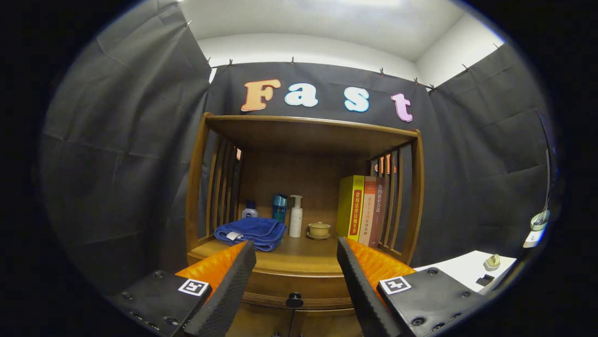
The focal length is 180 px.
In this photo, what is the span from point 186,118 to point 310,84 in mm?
980

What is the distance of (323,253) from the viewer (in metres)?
0.480

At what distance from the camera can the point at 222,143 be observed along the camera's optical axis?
562mm

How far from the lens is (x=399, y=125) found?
119.1cm

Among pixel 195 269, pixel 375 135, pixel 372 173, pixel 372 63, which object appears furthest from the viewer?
pixel 372 63

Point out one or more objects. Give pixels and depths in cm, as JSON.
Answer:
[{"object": "small bottle", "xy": [250, 210], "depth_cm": 66.5}, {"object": "saucer", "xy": [318, 238], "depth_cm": 61.6}, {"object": "countertop", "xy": [298, 252], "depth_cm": 48.0}, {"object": "folded blue towel", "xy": [250, 232], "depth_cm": 47.8}, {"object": "wooden cabinet", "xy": [196, 186], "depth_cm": 40.2}, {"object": "white pump bottle", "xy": [296, 216], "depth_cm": 67.0}]

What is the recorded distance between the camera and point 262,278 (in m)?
0.330

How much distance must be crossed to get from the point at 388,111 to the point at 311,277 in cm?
137.0

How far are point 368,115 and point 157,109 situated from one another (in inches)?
55.52

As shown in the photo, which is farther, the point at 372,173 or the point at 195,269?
the point at 372,173

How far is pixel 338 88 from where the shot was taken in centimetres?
126.9

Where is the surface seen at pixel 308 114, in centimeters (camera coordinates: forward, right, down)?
(122.1, 6.4, -44.1)

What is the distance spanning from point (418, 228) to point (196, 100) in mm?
1570

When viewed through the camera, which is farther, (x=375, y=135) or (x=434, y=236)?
(x=434, y=236)

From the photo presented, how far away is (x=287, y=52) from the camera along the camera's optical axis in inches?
59.89

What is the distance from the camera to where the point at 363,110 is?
1218 mm

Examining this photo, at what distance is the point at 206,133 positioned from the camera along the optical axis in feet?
1.457

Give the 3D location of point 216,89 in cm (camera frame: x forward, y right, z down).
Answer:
(131.5, -72.6, -79.9)
